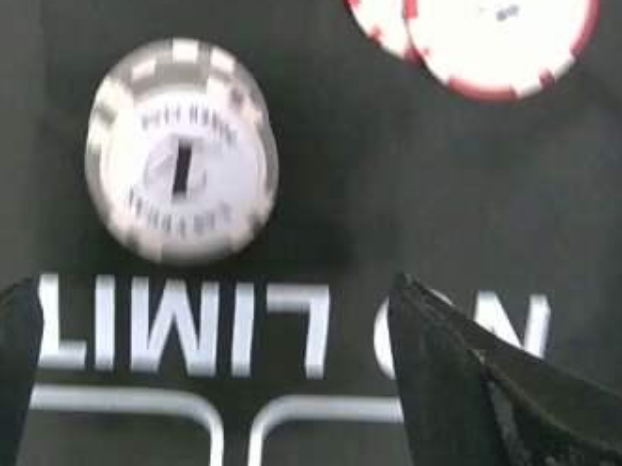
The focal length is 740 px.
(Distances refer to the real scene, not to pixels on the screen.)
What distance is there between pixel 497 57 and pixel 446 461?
8.6cm

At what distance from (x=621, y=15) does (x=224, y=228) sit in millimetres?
99

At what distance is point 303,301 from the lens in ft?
0.595

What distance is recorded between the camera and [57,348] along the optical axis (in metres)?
0.178

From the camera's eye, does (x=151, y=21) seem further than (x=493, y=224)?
No

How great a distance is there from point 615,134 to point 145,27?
0.110 m

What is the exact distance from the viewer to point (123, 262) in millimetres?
173

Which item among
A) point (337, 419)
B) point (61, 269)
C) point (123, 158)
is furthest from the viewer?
point (337, 419)

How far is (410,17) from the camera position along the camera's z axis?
0.155 meters

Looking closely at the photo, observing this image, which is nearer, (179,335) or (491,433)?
(491,433)

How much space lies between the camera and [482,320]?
18.8 cm

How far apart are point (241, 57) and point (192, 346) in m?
0.072

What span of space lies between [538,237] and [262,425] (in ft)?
0.273

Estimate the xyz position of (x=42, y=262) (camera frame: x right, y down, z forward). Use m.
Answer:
(-0.064, 0.007, 0.170)

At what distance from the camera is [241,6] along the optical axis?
0.156 metres

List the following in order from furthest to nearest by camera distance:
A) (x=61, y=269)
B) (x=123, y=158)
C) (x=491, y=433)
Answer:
1. (x=61, y=269)
2. (x=123, y=158)
3. (x=491, y=433)

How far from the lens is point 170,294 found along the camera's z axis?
17.7 cm

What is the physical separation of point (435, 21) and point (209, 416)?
0.110m

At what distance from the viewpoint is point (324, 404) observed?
0.630ft

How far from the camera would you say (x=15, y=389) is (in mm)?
130

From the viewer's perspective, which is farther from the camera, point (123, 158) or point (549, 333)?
point (549, 333)

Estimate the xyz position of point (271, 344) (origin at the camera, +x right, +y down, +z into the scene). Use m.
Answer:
(-0.010, 0.028, 0.184)

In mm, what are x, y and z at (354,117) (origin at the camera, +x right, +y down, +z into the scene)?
(9, -26, 167)
